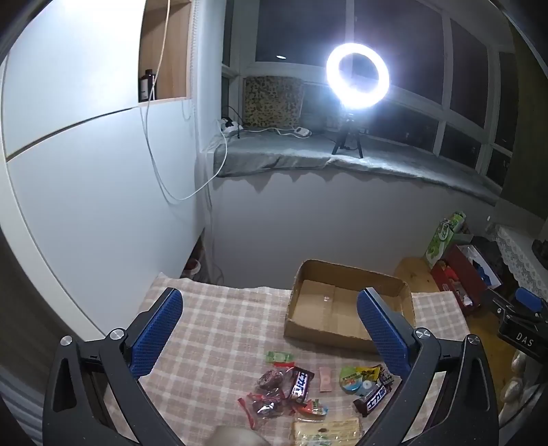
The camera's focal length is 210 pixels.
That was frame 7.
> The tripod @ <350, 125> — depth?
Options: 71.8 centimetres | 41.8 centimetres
71.8 centimetres
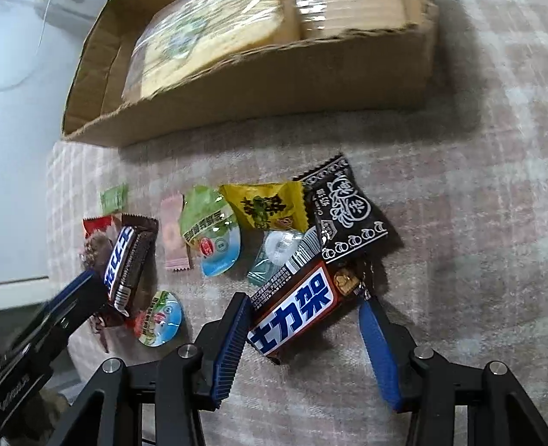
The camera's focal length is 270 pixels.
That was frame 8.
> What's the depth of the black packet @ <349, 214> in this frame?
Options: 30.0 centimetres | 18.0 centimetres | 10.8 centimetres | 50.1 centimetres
10.8 centimetres
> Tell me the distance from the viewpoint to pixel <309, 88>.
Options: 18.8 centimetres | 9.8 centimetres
9.8 centimetres
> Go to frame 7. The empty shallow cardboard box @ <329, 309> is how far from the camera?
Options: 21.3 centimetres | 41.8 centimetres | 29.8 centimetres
41.8 centimetres
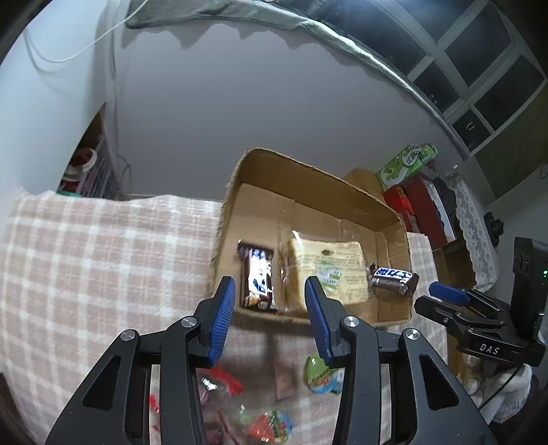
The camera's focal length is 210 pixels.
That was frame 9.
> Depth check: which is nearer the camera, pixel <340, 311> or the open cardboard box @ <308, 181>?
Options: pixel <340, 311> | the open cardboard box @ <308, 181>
pixel <340, 311>
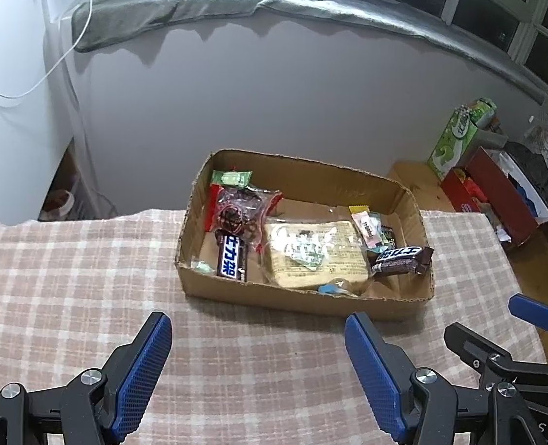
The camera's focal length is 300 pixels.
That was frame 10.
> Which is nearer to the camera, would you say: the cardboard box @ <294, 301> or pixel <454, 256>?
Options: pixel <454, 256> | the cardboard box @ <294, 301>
the cardboard box @ <294, 301>
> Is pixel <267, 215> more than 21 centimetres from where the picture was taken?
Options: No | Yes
Yes
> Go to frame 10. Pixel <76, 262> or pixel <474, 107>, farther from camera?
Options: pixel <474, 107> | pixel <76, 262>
pixel <474, 107>
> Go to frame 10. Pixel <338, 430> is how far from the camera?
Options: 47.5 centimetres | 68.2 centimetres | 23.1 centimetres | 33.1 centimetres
23.1 centimetres
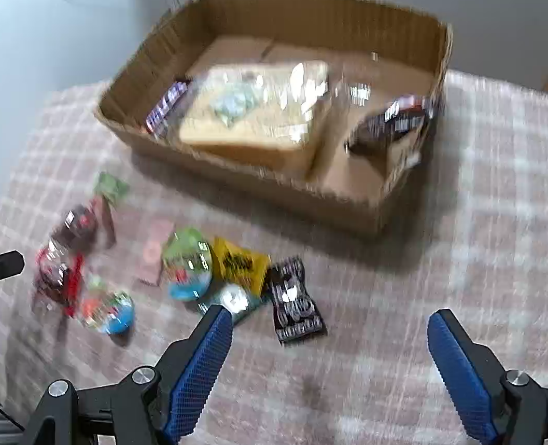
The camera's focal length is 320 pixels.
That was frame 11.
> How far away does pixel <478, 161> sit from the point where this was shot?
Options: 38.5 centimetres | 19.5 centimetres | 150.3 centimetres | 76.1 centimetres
19.5 centimetres
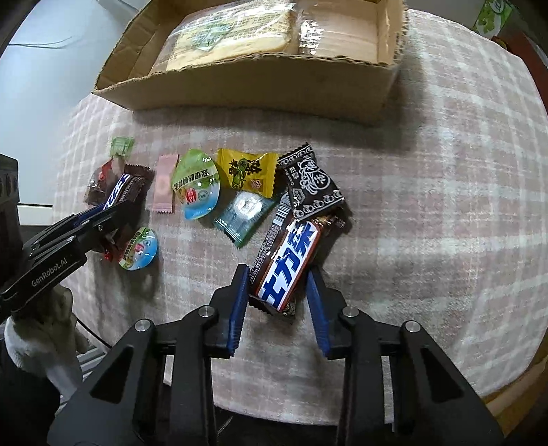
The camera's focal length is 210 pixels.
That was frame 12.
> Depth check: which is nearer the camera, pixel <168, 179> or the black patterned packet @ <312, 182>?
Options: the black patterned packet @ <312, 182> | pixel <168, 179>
the black patterned packet @ <312, 182>
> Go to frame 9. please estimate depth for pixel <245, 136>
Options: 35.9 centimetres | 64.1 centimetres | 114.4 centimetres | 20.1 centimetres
64.1 centimetres
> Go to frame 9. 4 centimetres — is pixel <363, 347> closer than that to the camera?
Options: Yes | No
No
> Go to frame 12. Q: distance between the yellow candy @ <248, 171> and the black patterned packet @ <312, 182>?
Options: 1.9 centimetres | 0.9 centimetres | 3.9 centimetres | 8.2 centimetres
3.9 centimetres
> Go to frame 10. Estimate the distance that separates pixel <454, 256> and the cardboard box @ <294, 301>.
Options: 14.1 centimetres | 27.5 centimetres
27.5 centimetres
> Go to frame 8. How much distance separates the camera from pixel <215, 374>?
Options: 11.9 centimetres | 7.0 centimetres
7.0 centimetres
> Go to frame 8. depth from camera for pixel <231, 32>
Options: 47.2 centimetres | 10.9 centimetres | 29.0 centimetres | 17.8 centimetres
10.9 centimetres
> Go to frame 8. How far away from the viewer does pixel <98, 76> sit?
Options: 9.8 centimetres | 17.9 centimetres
17.9 centimetres
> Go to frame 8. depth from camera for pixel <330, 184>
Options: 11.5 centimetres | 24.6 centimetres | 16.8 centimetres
11.5 centimetres
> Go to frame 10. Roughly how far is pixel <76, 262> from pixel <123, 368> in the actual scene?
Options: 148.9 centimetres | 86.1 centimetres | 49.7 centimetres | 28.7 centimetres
28.7 centimetres
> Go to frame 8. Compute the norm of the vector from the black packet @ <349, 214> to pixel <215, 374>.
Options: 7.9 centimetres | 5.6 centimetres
7.9 centimetres
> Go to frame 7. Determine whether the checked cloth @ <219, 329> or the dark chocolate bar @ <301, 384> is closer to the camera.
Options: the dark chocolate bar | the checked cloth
the dark chocolate bar
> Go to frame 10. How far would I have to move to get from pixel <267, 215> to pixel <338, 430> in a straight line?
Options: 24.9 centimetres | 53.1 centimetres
24.9 centimetres
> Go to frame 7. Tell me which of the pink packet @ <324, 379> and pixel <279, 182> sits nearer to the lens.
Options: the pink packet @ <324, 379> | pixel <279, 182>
the pink packet @ <324, 379>
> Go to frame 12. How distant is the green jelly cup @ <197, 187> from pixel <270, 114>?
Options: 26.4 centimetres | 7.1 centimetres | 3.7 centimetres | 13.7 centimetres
7.1 centimetres
